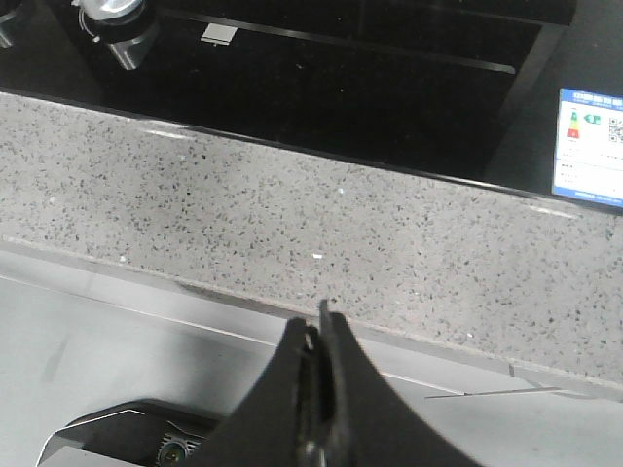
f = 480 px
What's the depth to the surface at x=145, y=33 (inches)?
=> 11.7 in.
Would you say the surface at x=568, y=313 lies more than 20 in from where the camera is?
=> Nope.
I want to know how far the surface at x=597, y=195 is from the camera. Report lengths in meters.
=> 0.246 m.
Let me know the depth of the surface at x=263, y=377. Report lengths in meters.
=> 0.085 m.
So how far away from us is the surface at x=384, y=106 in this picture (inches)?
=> 10.7 in.
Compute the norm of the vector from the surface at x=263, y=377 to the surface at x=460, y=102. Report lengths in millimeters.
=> 227 mm.
